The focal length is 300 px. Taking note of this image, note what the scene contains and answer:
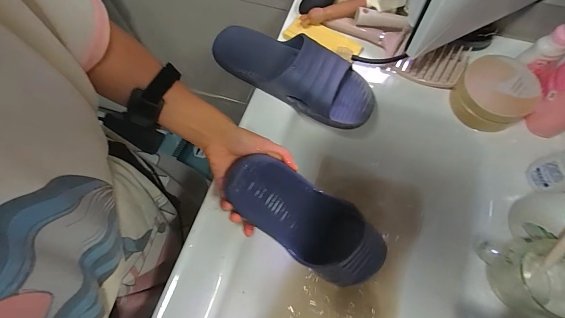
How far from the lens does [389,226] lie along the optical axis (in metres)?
0.53

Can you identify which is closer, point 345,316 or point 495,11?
point 495,11

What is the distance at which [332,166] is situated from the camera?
57.9cm

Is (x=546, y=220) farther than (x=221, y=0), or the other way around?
(x=221, y=0)

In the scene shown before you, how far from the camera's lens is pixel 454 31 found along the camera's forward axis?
0.41m

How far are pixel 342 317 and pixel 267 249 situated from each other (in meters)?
0.16

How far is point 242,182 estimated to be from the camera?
1.215ft

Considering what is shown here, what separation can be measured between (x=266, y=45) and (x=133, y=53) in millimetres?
236

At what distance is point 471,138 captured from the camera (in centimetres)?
51.7

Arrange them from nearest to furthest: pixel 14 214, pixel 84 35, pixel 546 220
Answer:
pixel 14 214
pixel 84 35
pixel 546 220

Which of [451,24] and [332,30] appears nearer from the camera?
[451,24]

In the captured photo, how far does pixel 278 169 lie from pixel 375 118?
249mm

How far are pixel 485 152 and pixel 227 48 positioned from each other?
47.3cm

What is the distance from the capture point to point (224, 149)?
387 mm

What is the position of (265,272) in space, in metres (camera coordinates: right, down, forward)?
(-0.027, 0.183, 0.484)

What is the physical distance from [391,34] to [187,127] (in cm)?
37.1

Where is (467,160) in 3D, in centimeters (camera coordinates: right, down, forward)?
(32.9, 0.2, 53.1)

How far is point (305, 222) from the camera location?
39.4 centimetres

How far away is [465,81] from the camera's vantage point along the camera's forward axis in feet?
1.46

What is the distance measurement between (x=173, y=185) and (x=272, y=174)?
326 mm

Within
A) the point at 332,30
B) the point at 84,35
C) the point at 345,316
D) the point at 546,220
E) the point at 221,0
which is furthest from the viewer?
the point at 221,0

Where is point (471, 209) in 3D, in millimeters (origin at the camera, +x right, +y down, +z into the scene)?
(340, 90, 537)

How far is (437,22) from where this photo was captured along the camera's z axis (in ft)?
1.24
